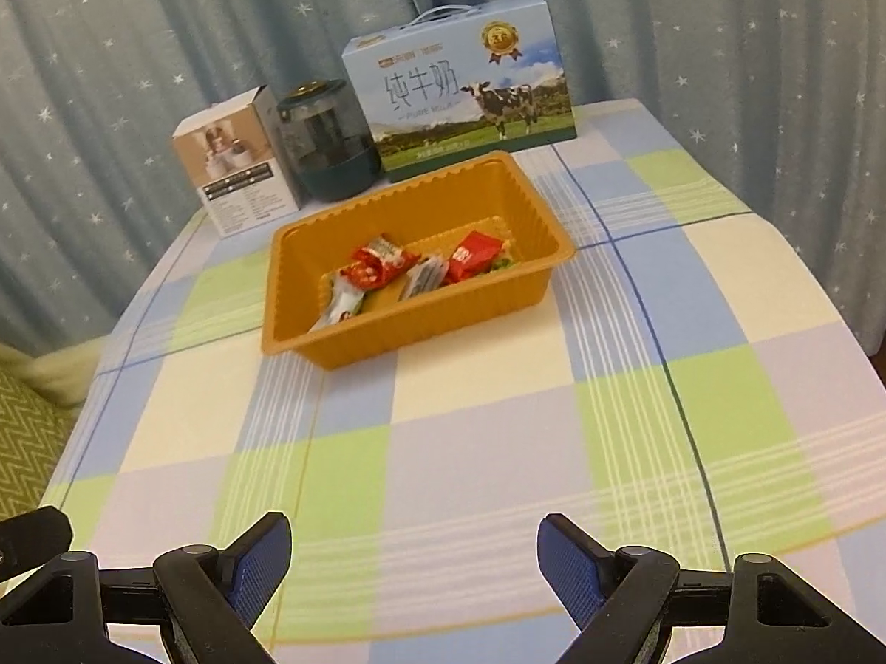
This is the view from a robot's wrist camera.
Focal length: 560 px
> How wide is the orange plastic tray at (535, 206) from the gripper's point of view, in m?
about 0.272 m
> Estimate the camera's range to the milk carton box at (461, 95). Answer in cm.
about 64.9 cm
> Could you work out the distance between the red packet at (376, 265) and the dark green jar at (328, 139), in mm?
about 266 mm
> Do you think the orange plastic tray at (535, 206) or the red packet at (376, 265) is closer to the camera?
the orange plastic tray
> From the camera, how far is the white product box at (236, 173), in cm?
about 72.1 cm
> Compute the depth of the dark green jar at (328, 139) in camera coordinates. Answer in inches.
about 27.2 in
